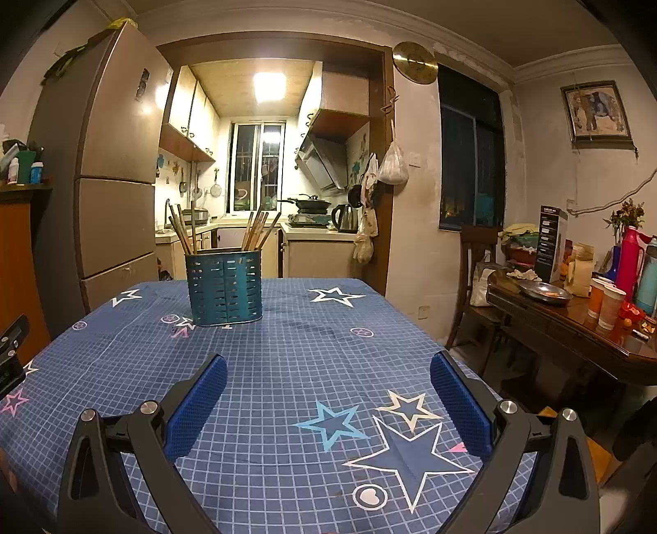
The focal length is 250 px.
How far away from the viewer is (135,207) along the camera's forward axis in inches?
33.74

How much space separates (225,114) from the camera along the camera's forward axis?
2.719 m

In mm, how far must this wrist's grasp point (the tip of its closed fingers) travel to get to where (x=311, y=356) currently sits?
258

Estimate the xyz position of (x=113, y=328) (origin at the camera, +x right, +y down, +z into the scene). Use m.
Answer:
(-0.441, 0.100, 0.373)

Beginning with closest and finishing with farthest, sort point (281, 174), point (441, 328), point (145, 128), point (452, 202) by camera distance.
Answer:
point (145, 128)
point (452, 202)
point (441, 328)
point (281, 174)

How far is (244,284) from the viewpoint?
46.0 cm

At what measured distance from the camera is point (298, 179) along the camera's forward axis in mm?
3276

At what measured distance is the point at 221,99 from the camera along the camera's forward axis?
2.226 meters

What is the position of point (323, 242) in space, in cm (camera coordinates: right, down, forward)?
(-2.7, -24.7, 166.4)

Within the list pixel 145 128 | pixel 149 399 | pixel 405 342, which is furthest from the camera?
pixel 145 128

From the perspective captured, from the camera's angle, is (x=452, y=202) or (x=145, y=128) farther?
(x=452, y=202)

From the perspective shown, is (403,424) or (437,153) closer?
(403,424)

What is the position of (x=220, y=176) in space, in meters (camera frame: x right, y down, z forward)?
(-1.468, -1.414, 3.045)

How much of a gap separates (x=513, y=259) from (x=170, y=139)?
3.112 metres

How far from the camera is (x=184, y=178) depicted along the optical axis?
2.685 metres

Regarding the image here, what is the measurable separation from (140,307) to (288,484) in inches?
21.67

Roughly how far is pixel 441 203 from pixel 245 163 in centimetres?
278.8

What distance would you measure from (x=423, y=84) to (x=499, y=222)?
1.286 meters

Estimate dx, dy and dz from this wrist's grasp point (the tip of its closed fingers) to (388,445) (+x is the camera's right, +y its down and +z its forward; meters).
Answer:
(0.059, 0.127, 0.077)

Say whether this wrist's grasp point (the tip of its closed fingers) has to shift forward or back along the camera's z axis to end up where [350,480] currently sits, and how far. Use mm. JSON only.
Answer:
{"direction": "forward", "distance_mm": 38}

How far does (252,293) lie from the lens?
0.478 m

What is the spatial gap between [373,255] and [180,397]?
1.561 meters

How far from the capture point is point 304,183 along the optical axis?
3.244 metres

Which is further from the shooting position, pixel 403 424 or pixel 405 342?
pixel 405 342

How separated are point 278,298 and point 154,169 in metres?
1.034

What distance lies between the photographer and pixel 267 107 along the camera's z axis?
2680 millimetres

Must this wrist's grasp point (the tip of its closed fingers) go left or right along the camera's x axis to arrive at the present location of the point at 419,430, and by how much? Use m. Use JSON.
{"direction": "right", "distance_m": 0.097}
